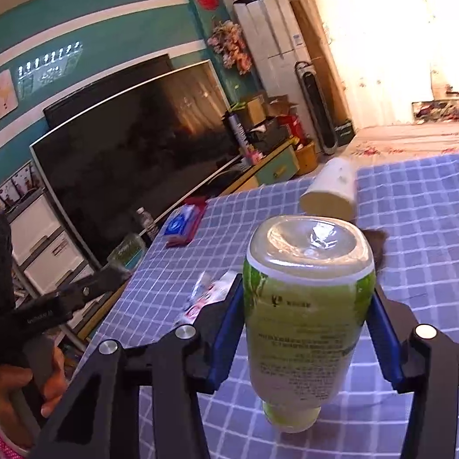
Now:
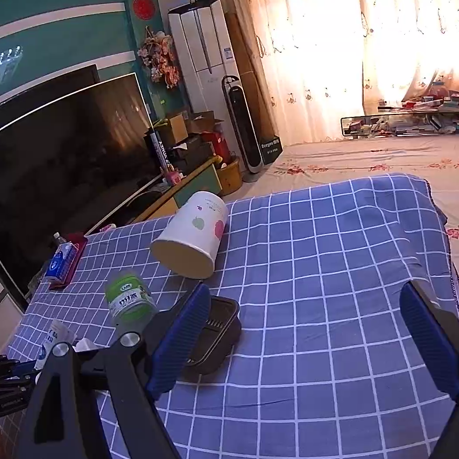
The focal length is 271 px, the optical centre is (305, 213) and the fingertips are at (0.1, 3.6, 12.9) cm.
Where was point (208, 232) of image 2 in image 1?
[351, 187]
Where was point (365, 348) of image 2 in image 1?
out of view
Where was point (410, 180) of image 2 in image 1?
out of view
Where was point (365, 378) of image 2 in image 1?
out of view
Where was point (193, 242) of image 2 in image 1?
[343, 193]
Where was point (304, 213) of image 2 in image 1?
[416, 177]
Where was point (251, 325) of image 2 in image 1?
[389, 251]
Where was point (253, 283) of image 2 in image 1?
[384, 225]
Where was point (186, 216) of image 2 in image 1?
[331, 174]
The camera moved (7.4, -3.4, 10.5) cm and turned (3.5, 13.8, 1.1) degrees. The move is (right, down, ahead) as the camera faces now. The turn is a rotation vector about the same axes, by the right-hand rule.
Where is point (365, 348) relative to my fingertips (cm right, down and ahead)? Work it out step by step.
In image 1: out of view, so can't triangulate
Depth ≈ 17.7 cm
Right of the camera ≈ 4.4 cm
Down from the camera ≈ 9.9 cm
From the fingertips = (right, down, depth) - fingertips = (4.4, 9.9, 17.7) - (0.1, 3.6, 12.9) = (4.3, 6.3, 4.8) cm
Between the fingers? no
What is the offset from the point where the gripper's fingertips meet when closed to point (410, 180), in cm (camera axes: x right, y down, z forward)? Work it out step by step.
In image 1: out of view, so can't triangulate
Depth ≈ 33.4 cm
Right of the camera ≈ 13.8 cm
Down from the camera ≈ -4.3 cm
From the fingertips = (right, down, depth) - fingertips = (13.8, -4.3, 33.4) - (0.1, 3.6, 12.9) = (13.7, -7.9, 20.5) cm
Between the fingers? no
